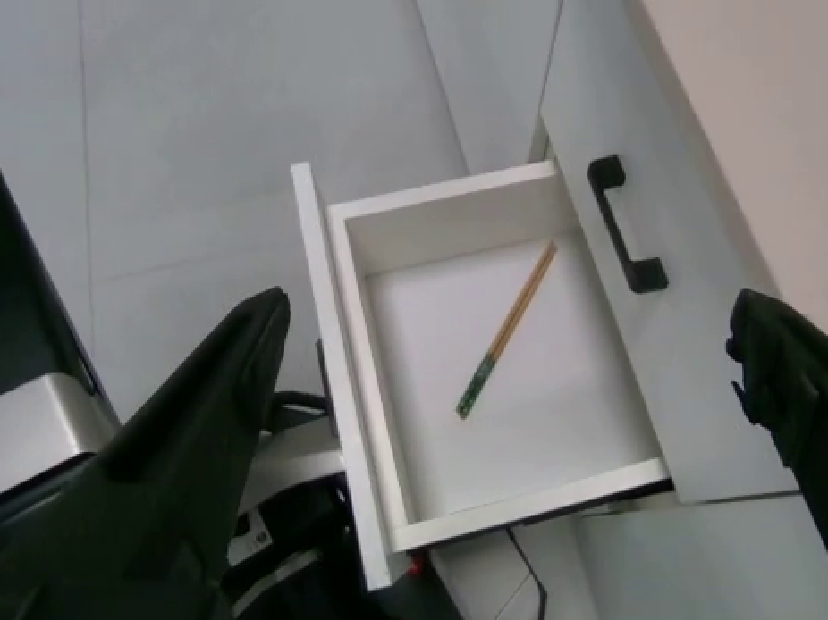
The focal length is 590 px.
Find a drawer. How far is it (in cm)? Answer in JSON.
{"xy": [424, 252], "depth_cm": 66.1}
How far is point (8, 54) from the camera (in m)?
1.274
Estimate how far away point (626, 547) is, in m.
0.605
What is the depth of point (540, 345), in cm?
65.0
